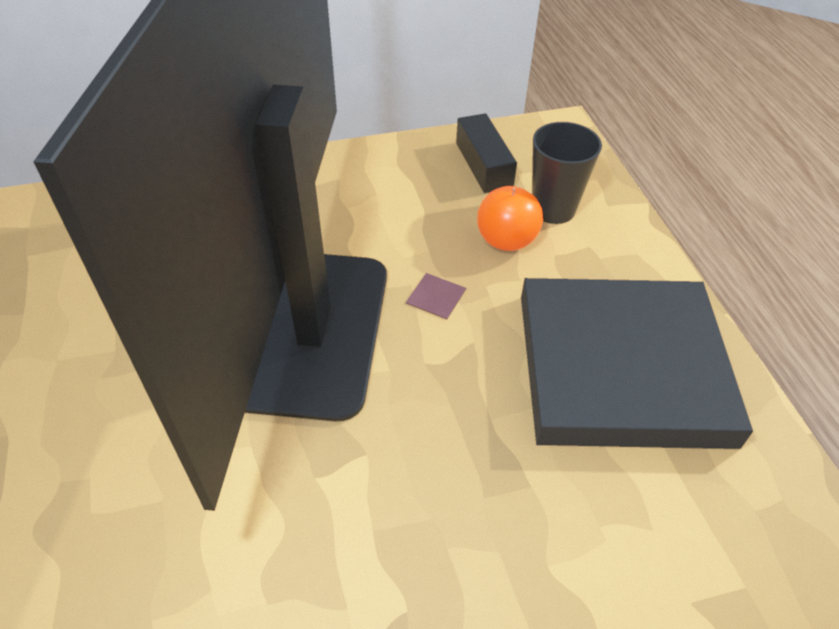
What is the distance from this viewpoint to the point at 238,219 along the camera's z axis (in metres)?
0.521

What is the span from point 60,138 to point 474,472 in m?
0.473

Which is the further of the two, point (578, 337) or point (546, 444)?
point (578, 337)

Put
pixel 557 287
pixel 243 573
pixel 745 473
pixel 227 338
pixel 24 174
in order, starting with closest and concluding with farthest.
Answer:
1. pixel 227 338
2. pixel 243 573
3. pixel 745 473
4. pixel 557 287
5. pixel 24 174

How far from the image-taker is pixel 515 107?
4.266ft

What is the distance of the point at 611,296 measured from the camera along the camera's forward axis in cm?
76.0

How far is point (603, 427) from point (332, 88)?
47.8cm

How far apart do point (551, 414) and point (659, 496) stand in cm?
12.1

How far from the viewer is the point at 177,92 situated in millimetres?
395

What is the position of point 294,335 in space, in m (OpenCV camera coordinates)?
(-0.132, 0.022, 0.751)

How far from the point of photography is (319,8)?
0.720 meters

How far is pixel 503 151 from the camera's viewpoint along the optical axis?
2.973 feet

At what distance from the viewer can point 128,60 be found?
337mm

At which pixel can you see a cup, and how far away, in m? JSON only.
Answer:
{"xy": [562, 177], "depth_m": 0.816}

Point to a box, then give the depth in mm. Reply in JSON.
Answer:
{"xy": [629, 365], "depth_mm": 701}

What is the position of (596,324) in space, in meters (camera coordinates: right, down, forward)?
(0.182, 0.011, 0.734)

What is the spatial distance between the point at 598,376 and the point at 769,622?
24.7 centimetres

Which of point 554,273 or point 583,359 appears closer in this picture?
point 583,359

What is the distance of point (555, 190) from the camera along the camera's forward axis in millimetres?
836
